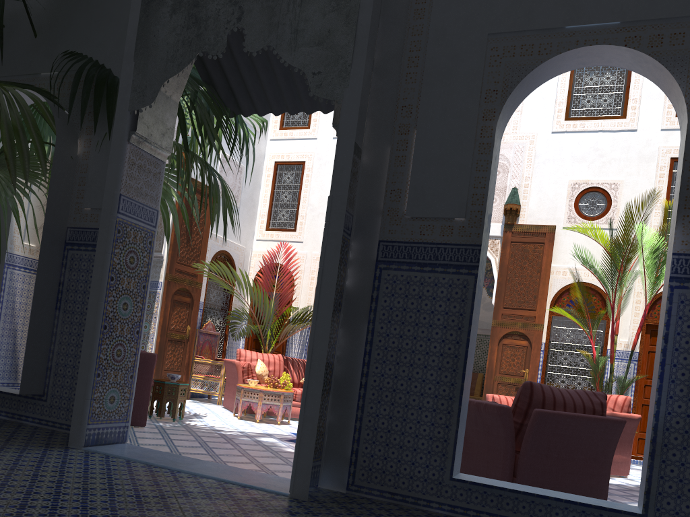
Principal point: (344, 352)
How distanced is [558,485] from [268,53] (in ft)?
9.18

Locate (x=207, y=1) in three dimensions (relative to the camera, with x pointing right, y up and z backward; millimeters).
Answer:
(-618, 1572, -2648)

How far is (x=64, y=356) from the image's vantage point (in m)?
3.19

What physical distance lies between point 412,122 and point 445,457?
56.7 inches

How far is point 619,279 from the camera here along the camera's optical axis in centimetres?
554

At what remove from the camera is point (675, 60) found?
2.20m

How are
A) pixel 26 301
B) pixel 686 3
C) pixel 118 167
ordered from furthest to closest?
pixel 26 301
pixel 118 167
pixel 686 3

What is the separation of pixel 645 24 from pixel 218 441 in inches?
130

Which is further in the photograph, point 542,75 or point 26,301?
point 26,301

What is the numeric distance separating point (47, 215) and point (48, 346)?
704 millimetres

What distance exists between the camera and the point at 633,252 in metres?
6.02

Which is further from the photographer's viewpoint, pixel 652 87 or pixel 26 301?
pixel 652 87

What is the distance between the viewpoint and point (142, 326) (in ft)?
9.89

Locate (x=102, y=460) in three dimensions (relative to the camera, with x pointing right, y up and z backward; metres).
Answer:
(-1.05, -0.47, -2.57)

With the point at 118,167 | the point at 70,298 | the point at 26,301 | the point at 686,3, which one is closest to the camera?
the point at 686,3

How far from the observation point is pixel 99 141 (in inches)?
126

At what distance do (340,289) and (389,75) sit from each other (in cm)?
99

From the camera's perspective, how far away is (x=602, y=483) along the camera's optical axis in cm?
305

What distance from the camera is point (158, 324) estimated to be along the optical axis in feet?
21.5

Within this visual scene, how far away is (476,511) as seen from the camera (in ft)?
7.68

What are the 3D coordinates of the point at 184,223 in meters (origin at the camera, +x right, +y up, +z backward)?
(-1.81, 1.44, -6.65)

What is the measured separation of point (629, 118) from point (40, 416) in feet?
21.5

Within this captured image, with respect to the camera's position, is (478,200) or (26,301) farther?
(26,301)
